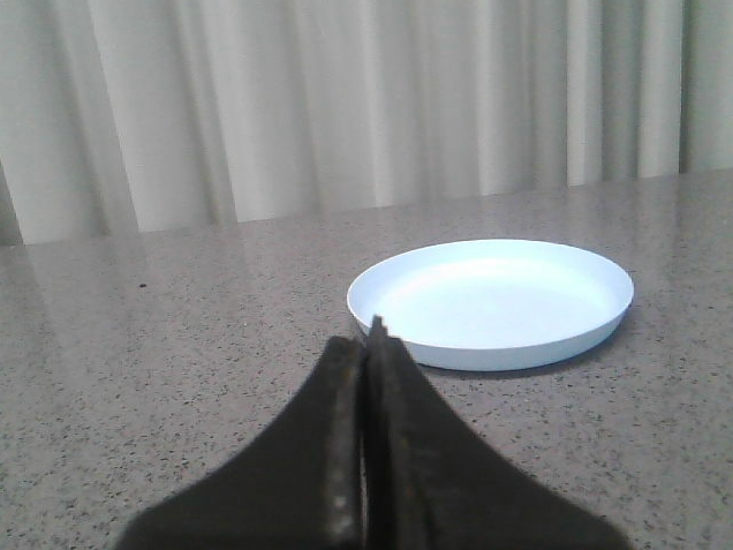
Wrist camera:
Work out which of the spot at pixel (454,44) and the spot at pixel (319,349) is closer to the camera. the spot at pixel (319,349)
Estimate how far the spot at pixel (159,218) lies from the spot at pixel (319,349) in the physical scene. 446 mm
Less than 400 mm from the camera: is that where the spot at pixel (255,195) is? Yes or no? no
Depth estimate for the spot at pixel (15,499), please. 265 mm
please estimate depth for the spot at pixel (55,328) 460 mm
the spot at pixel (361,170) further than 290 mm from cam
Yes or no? yes
